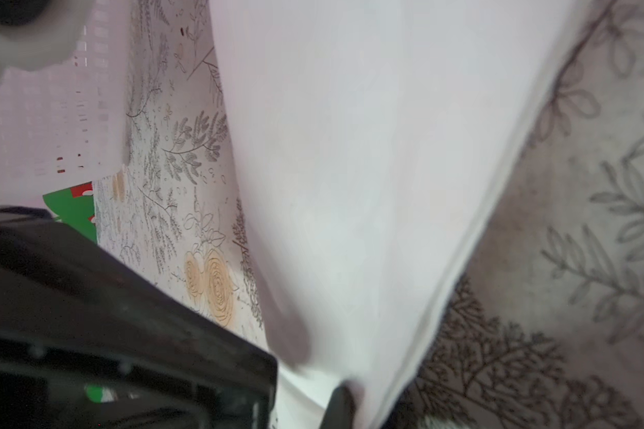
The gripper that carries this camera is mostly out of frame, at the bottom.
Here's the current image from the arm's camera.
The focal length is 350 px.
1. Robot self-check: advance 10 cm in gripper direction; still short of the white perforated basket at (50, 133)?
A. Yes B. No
A.
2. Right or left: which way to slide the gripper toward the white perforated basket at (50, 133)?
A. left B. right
A.
